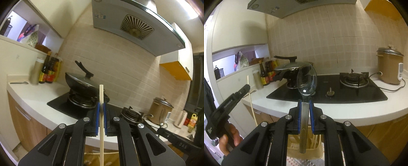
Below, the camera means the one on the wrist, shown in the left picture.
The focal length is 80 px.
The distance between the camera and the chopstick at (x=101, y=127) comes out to 4.5 in.
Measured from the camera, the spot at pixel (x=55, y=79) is 29.6 in away.
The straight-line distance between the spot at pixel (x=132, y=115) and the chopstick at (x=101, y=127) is 20.5 in.
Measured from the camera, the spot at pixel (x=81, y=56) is 31.3 in away.
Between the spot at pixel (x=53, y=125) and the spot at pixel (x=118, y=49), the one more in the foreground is the spot at pixel (x=53, y=125).
